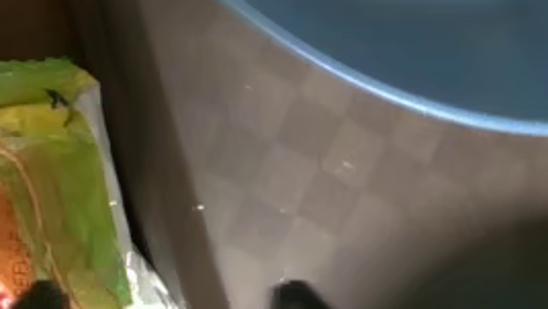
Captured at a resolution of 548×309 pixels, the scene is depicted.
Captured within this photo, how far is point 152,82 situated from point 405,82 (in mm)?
56

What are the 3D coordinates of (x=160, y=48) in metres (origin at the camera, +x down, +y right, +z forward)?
(-0.023, -0.025, 0.140)

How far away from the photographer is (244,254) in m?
0.153

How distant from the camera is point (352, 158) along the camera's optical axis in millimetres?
160

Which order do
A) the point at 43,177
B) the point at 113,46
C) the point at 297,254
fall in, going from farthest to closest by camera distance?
the point at 297,254 > the point at 113,46 > the point at 43,177

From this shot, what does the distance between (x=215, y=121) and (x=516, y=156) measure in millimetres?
77

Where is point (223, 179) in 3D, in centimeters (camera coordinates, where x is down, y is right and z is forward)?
(0.5, -1.2, 14.9)

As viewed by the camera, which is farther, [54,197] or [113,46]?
[113,46]

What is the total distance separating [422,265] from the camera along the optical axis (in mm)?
169

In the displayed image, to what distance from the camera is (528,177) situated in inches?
6.99

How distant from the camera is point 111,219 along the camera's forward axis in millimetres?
114

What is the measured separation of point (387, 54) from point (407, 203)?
55 mm

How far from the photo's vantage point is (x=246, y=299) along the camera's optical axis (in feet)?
0.506

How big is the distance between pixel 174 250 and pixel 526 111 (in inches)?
2.96

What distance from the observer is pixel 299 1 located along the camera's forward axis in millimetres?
126

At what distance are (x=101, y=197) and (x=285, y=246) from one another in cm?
5.6

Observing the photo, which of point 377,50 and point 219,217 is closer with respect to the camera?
point 377,50

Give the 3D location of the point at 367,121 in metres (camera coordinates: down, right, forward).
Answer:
(-0.008, 0.021, 0.160)

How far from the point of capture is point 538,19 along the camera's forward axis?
0.150 m

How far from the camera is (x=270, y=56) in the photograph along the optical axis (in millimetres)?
150

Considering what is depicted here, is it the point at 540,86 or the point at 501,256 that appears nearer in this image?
the point at 540,86

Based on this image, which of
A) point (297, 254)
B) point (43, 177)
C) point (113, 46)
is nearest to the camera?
point (43, 177)

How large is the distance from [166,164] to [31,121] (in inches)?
1.69
